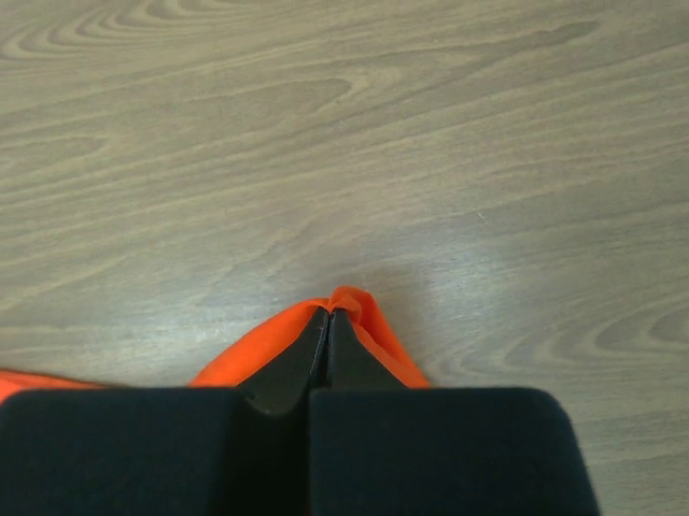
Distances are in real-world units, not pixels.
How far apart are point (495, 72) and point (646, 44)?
7.9 cm

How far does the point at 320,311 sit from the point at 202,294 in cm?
11.8

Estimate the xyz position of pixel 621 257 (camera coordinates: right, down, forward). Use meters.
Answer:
(0.139, -0.001, 0.212)

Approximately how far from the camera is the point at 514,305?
0.216m

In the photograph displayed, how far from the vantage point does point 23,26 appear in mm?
266

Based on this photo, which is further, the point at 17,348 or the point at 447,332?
the point at 17,348

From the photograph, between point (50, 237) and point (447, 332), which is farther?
point (50, 237)

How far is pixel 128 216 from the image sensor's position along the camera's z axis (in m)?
0.245

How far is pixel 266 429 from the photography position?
0.145 ft

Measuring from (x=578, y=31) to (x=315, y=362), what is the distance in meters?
0.237

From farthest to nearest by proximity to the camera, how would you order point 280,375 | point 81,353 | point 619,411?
point 81,353 → point 619,411 → point 280,375

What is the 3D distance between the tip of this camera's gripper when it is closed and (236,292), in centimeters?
10.1

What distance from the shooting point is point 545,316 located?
0.213 m

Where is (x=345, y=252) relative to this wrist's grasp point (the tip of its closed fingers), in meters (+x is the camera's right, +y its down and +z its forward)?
(0.005, -0.024, 0.079)

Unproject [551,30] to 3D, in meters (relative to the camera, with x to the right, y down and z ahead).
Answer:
(0.111, -0.125, 0.227)

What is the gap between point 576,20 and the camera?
8.92 inches

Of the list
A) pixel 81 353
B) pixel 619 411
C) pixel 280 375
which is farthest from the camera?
pixel 81 353

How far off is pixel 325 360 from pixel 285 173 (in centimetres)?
15.7

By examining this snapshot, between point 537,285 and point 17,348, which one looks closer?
point 537,285

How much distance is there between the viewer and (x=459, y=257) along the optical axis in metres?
0.221

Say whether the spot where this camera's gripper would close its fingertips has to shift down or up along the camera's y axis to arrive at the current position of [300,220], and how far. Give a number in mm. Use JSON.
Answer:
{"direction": "up", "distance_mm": 41}

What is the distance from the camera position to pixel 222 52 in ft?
0.815

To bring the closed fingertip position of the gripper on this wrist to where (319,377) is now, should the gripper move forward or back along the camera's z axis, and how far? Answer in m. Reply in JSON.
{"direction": "back", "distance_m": 0.059}

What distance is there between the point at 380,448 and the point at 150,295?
238mm

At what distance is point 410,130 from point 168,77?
148mm

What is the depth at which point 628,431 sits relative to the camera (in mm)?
204

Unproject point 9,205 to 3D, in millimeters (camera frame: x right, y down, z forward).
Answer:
(-207, -33, 255)
